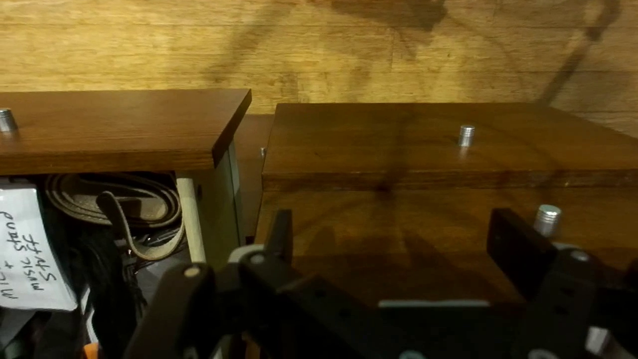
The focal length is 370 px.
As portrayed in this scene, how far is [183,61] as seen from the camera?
1.133 m

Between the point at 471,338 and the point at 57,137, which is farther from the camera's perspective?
the point at 57,137

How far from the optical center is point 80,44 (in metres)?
1.090

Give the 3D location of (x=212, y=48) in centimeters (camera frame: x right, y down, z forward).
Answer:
(-33.5, -41.0, 112.3)

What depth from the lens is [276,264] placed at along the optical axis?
4.47 inches

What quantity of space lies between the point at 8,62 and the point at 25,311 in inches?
42.91

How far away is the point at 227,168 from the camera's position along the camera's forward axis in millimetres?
404

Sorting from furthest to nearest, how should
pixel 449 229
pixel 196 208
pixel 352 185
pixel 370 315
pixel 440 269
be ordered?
pixel 196 208
pixel 352 185
pixel 449 229
pixel 440 269
pixel 370 315

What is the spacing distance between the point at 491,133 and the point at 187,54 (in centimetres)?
102.5

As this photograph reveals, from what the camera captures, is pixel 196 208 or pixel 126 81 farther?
pixel 126 81

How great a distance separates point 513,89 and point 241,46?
916 mm

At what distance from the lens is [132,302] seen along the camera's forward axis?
1.067ft

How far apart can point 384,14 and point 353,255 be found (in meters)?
1.086

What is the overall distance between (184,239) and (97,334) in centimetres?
10.2

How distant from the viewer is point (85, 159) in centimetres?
24.7

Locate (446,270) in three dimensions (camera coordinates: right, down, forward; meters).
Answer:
(0.063, 0.045, 0.184)

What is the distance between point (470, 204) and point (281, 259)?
0.555 feet

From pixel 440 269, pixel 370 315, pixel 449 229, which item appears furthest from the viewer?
pixel 449 229

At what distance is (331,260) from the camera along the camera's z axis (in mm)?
190

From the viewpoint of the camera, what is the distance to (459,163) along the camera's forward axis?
280 millimetres

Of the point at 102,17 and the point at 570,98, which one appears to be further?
the point at 570,98

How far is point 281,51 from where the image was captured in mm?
1142

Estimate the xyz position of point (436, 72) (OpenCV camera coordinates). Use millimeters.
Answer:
(380, -360, 1207)
